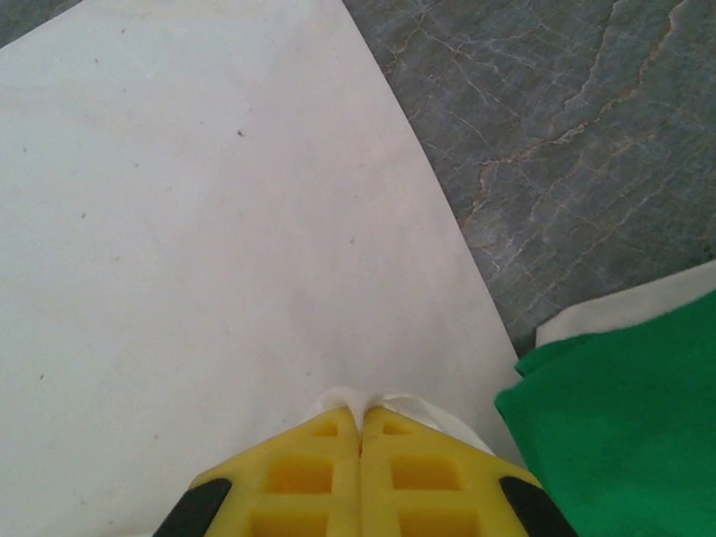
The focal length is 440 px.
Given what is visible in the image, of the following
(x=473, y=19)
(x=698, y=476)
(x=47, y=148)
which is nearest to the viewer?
(x=698, y=476)

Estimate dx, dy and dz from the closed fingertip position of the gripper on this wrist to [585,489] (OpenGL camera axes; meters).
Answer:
(0.057, -0.023, -0.018)

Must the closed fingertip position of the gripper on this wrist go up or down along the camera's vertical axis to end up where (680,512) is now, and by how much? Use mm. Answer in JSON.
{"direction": "down", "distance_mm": 25}

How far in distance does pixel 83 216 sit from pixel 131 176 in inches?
1.23

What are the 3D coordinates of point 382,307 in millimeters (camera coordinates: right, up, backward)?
(8, -17, -182)

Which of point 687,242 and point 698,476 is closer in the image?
point 698,476

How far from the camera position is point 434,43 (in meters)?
0.20

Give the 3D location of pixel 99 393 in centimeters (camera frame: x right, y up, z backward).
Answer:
(-12.0, -5.8, -19.7)

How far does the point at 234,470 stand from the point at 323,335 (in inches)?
4.64

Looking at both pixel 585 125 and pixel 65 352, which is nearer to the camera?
pixel 585 125

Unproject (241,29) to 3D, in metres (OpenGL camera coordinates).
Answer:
(-0.060, 0.117, -0.216)

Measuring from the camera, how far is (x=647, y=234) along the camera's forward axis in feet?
0.55

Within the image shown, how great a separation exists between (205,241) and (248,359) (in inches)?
2.28

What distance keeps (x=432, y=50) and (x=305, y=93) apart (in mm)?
61

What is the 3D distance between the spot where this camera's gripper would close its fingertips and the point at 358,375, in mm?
86

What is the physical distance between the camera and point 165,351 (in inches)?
7.66

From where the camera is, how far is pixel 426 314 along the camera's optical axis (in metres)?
0.18

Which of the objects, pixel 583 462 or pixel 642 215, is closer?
pixel 583 462

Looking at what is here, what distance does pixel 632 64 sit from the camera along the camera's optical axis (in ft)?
0.59

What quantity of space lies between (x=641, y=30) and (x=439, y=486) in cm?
20.4

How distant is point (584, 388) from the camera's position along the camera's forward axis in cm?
11.5

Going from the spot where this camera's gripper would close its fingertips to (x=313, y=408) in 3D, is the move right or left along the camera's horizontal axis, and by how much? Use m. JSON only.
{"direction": "left", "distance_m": 0.020}

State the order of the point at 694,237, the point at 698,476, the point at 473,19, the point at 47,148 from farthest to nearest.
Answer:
the point at 47,148 → the point at 473,19 → the point at 694,237 → the point at 698,476

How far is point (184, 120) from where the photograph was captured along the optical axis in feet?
0.70

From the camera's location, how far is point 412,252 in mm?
183

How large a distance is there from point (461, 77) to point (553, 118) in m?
0.04

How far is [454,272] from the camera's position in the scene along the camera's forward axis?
17.9 centimetres
